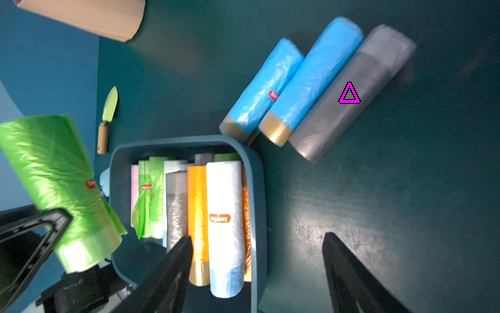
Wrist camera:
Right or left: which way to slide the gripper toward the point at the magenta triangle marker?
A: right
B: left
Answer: A
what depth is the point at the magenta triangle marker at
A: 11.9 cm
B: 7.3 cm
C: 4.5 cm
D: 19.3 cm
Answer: D
